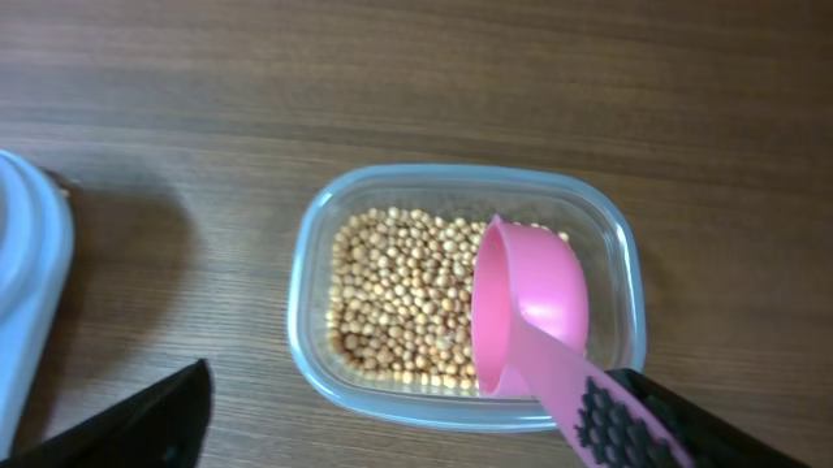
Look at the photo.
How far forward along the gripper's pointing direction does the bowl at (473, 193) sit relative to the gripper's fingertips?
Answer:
about 13.4 centimeters
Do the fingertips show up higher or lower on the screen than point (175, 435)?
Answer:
higher
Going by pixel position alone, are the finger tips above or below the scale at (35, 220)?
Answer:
below
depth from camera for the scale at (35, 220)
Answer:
about 24.8 centimeters
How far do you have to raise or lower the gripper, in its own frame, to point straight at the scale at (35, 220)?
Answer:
down by 2.5 centimeters
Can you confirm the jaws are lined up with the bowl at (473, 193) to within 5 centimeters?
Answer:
yes
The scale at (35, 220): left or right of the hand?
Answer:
left
